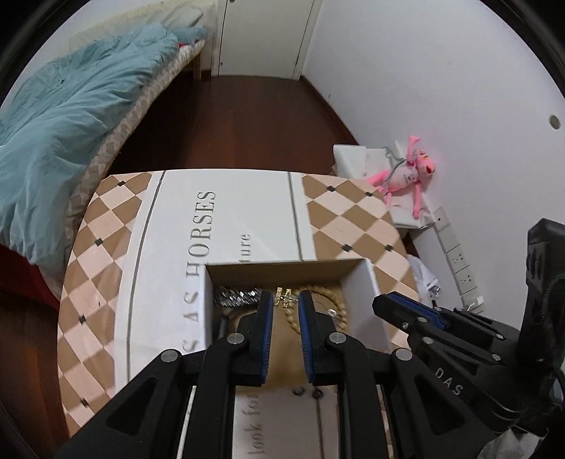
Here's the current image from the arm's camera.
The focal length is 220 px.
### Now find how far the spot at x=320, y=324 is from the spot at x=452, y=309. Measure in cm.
88.4 centimeters

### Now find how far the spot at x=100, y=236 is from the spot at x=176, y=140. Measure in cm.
102.9 centimeters

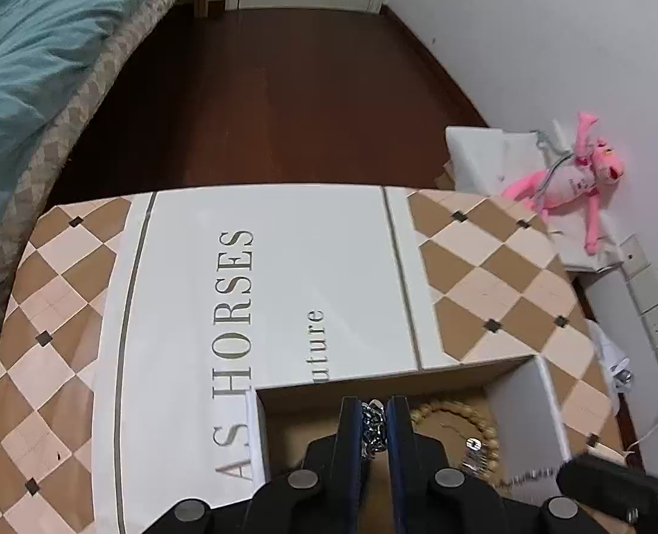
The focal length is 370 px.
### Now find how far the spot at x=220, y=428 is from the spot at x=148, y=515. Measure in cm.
8.4 centimeters

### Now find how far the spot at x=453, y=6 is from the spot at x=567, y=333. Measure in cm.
153.5 centimeters

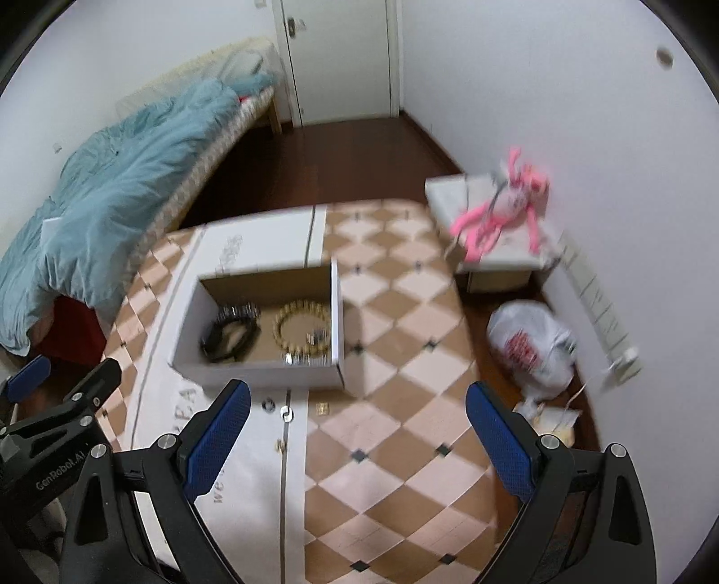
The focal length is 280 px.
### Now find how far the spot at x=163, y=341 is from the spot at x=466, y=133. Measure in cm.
139.3 centimeters

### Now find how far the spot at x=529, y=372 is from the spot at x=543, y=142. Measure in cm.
67.1 centimeters

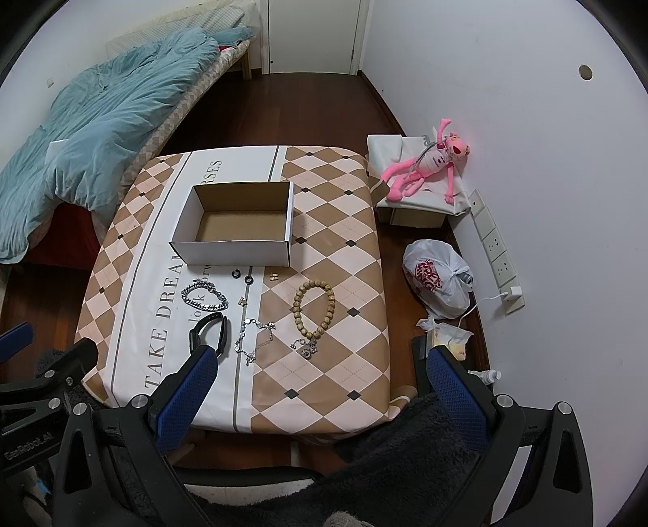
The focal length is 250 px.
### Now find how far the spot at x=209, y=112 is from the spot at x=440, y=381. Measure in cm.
201.6 centimeters

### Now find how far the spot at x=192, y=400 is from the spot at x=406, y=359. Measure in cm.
79.8 centimeters

